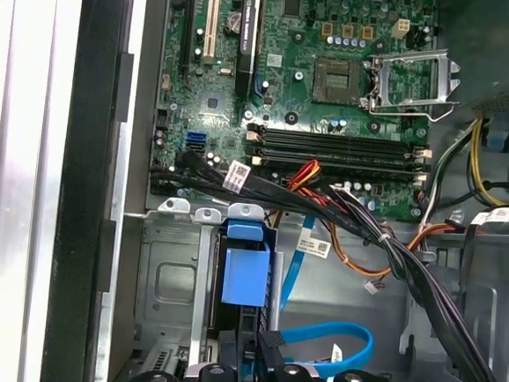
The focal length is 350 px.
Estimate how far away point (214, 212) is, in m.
0.165
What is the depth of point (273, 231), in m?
0.176
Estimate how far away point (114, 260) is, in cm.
15.5
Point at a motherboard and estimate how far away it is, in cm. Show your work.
Pixel: (271, 80)
Edges: (159, 92), (428, 109)
Span in pixels = √((428 - 159)² + (109 - 92)²) = 270 px
Actual span ≈ 23.6 cm
Depth = focal length × actual span / span in pixels = 350 × 23.6 / 270 = 30.6 cm
